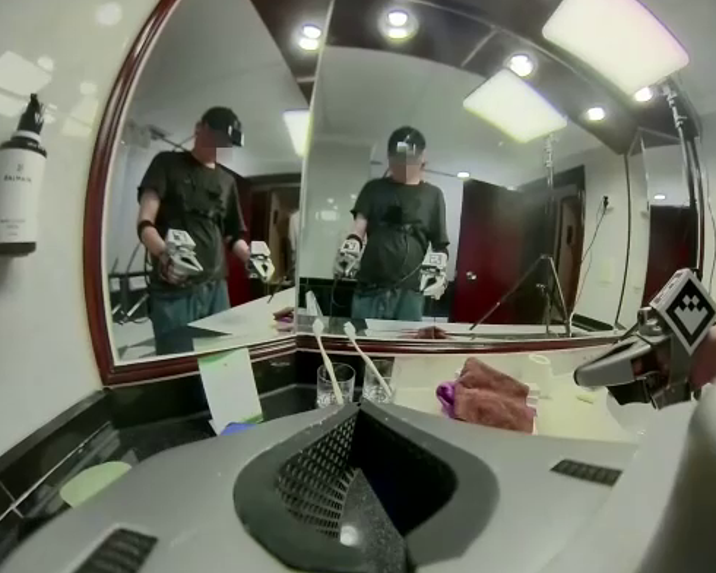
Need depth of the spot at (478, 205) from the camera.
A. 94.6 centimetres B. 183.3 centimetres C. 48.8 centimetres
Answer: B. 183.3 centimetres
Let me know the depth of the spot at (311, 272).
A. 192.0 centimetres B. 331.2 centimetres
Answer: A. 192.0 centimetres
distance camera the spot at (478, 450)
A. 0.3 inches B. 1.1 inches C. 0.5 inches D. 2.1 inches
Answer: D. 2.1 inches
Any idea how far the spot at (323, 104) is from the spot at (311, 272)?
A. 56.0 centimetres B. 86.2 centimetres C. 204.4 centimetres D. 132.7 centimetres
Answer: D. 132.7 centimetres
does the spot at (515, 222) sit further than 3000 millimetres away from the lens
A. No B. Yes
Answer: A. No
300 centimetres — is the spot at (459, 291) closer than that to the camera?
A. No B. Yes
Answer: B. Yes
